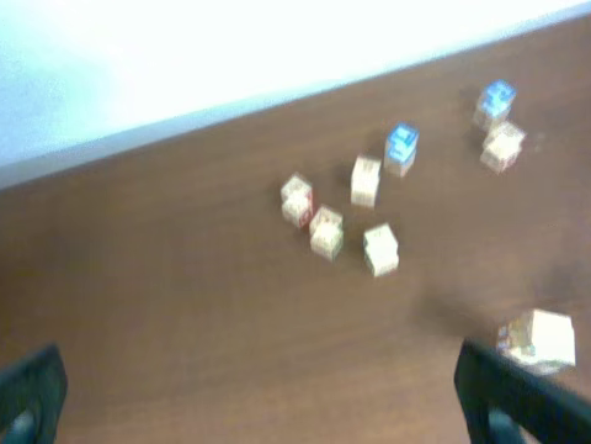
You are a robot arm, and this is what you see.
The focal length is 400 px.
**Measure the surface at column 557, row 234 to the surface at column 142, row 328, straight line.**
around 51.0 cm

**Give me the direct distance from the surface at column 341, row 132 to the surface at column 175, row 109.**
around 26.1 cm

**Along the viewing direction, how far away is the surface at column 557, row 234?**
around 48.7 cm

**Guess how far the surface at column 175, row 109 is from the lens.**
around 61.5 cm

**The surface at column 281, row 91 closer than the surface at column 142, row 328?**
no

**How far is the surface at column 408, row 42 from where the picture was taken?**
around 61.7 cm

**What distance is the surface at column 171, row 232 from the camera at?**
around 54.2 cm

**Depth estimate for the surface at column 341, row 132, please.**
around 58.4 cm

